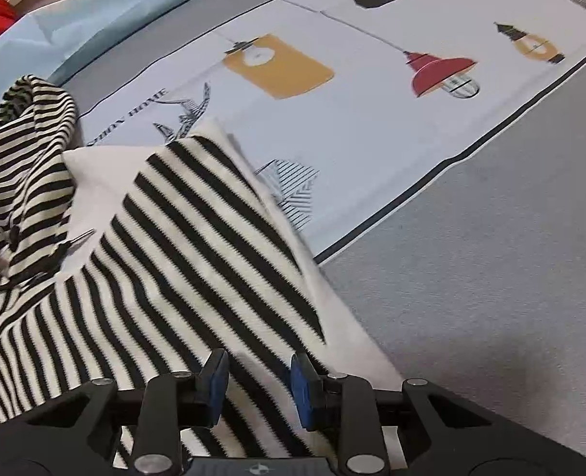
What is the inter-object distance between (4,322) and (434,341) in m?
0.314

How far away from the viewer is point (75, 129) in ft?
1.112

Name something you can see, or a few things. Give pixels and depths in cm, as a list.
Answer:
- printed sheet (385,111): 24.8 cm

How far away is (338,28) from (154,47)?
0.231 m

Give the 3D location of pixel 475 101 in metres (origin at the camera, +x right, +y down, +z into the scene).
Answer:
(0.140, -0.106, 0.238)

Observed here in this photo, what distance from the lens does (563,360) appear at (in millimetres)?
143

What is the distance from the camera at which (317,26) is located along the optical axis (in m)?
0.327

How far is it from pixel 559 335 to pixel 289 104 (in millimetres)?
243

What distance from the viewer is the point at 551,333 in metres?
0.152

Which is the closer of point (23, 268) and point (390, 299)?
point (390, 299)

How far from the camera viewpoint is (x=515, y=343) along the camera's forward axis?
0.509ft

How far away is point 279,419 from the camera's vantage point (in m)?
0.137

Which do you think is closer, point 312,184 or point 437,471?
point 437,471

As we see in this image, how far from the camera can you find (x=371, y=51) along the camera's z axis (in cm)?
28.8

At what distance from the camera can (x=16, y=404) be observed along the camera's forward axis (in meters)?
0.164

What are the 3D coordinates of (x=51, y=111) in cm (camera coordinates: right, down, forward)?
(-28.7, -16.4, 35.1)

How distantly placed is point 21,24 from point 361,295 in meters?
0.610

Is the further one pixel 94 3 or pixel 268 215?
pixel 94 3
